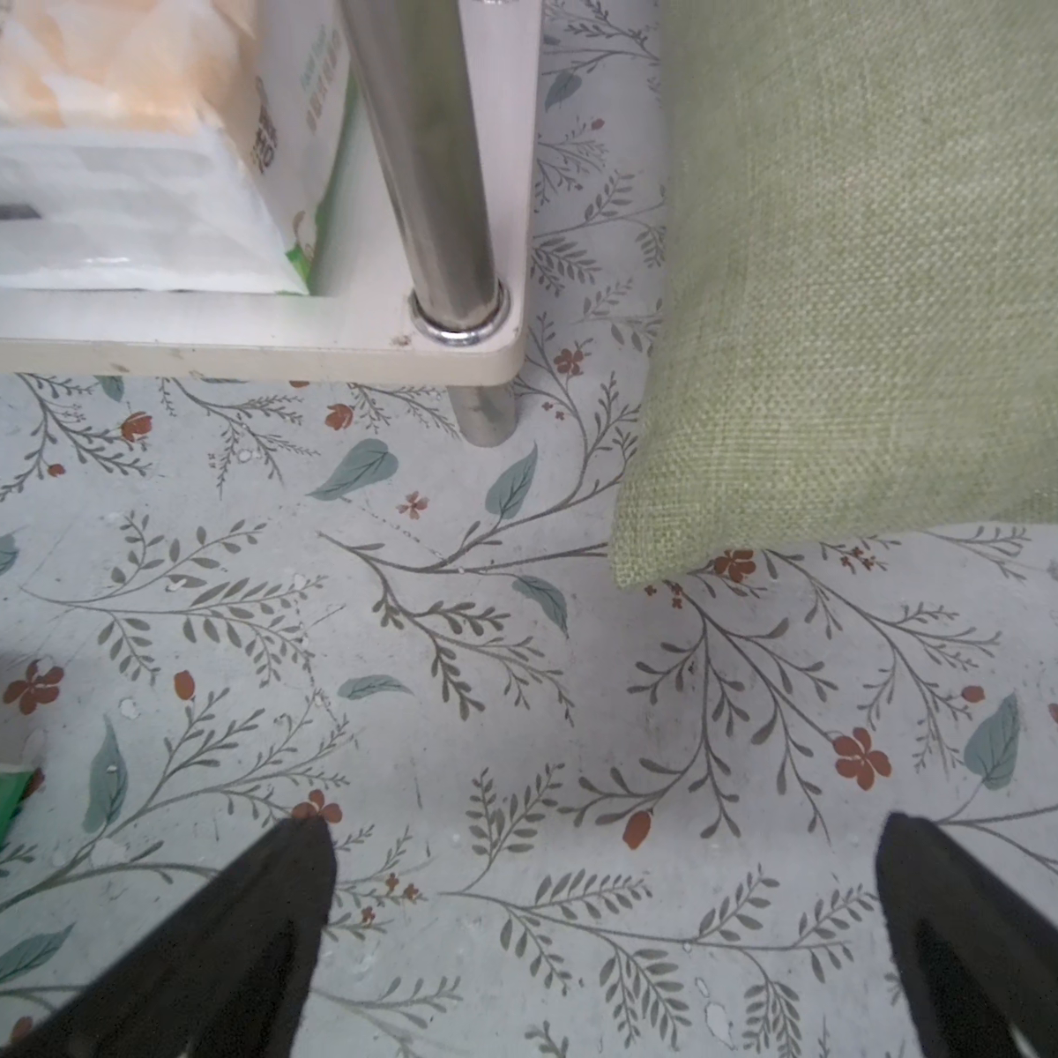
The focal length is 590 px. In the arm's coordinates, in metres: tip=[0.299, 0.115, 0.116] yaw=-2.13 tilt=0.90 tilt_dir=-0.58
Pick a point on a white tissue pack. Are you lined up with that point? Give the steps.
White tissue pack: pixel (108, 141)
Where the gripper would land if lowered vertically: (597, 838)
Offset right in the picture ≈ -0.113 m
Offset up in the picture ≈ 0.133 m
Picture right, in the arm's axes = (cos(yaw), sin(yaw)) = (cos(-2.13), sin(-2.13)) = (-0.531, -0.848)
Picture up, in the arm's axes = (-sin(yaw), cos(yaw)) = (0.848, -0.531)
Move = offset right * picture right + offset up * picture up = -0.113 * (-0.531, -0.848) + 0.133 * (0.848, -0.531) = (0.173, 0.025) m
New position = tip + move = (0.299, 0.115) + (0.173, 0.025) = (0.472, 0.140) m
Length of the move = sqrt(0.173^2 + 0.025^2) = 0.175 m
Lined up (within 0.02 m)? 0.175 >= 0.02, so no
